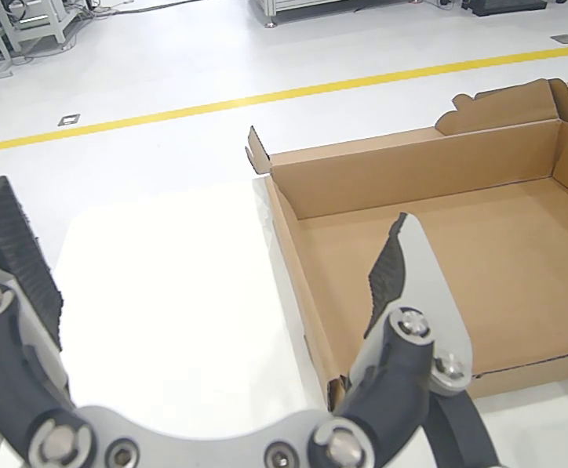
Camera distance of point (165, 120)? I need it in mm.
That's 1930 millimeters.
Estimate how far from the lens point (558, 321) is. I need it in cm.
The camera is 34.0 centimeters from point (558, 321).
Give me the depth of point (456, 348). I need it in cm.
I'd estimate 9.4 centimeters.
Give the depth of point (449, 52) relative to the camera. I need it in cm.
Looks like 229.0 centimeters.
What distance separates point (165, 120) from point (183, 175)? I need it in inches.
Straight line: 20.8 inches.
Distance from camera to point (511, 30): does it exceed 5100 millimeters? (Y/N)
N.
